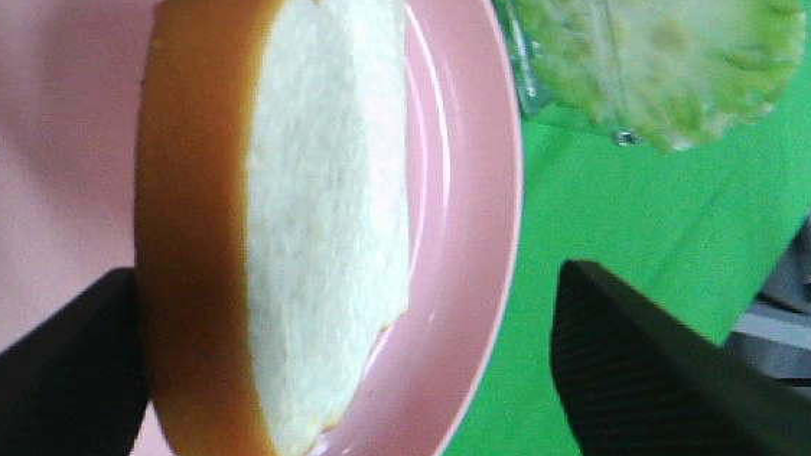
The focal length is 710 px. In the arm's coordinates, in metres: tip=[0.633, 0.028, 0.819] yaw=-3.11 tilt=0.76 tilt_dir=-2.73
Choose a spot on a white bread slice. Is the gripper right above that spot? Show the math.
White bread slice: at (272, 205)
Spot straight below the gripper: (127, 221)
Gap right in the picture ≈ -0.017 m, after correcting for the viewing angle (in raw pixels, the point is right of the landing spot)
Gap up in the picture ≈ 0.022 m
Picture right, in the arm's axes = (cos(yaw), sin(yaw)) = (cos(-3.11), sin(-3.11)) = (-1.000, -0.032)
Picture up, in the arm's axes = (-sin(yaw), cos(yaw)) = (0.032, -1.000)
Move = gap right × picture right + gap up × picture up = -0.017 × (-1.000, -0.032) + 0.022 × (0.032, -1.000) = (0.018, -0.021) m
New position = tip + move = (0.633, 0.028) + (0.018, -0.021) = (0.651, 0.007) m
Distance to move = √(0.018² + (-0.021)²) = 0.028 m
Lined up (within 0.02 m)? 0.028 ≥ 0.02, so no
